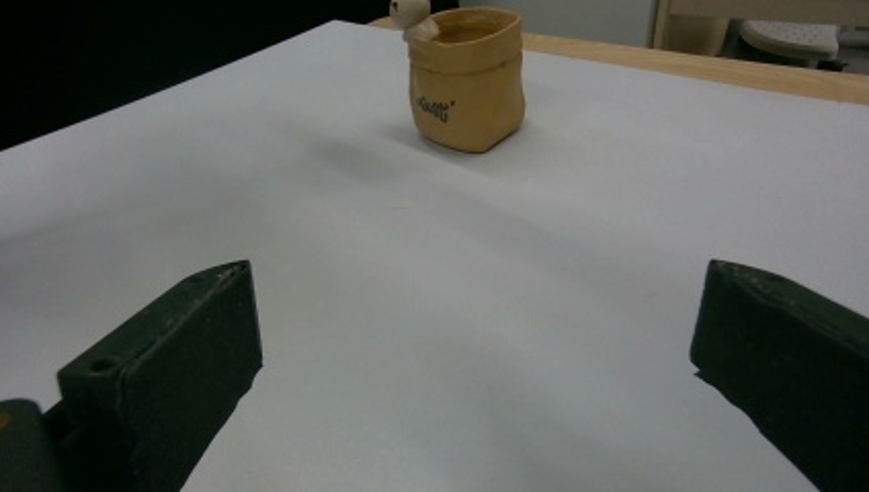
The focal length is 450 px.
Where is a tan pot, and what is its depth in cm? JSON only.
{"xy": [466, 64], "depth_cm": 27.2}
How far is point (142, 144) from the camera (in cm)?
43.2
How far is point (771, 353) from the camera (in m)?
0.07
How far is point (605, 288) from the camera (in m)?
0.21
